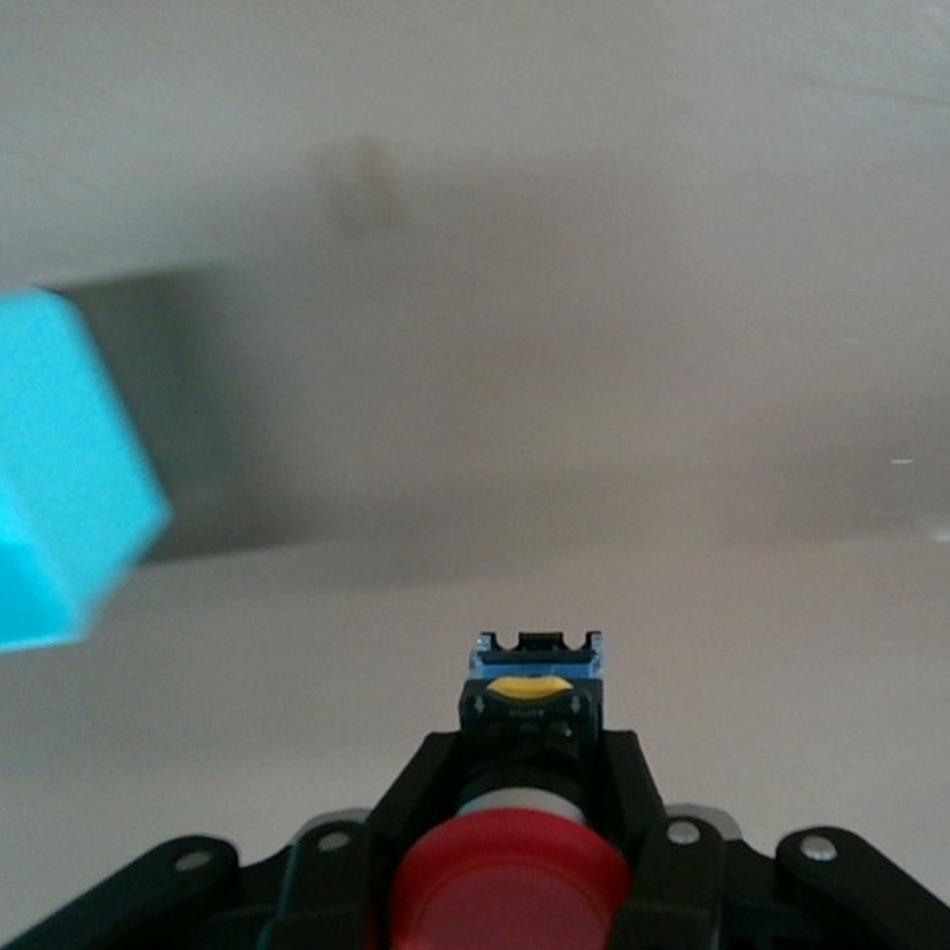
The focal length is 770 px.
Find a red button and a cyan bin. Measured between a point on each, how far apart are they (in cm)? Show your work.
Red button: pixel (511, 885), depth ≈ 10.6 cm
Cyan bin: pixel (30, 466), depth ≈ 22.8 cm
Gap in the image plane ≈ 16.7 cm
Depth gap = 22.8 - 10.6 = 12.2 cm
Distance = √(gap in the image plane² + depth gap²) = √(16.7² + 12.2²) = 20.7 cm
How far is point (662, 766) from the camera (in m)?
0.354
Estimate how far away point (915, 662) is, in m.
0.324
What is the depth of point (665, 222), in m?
0.253
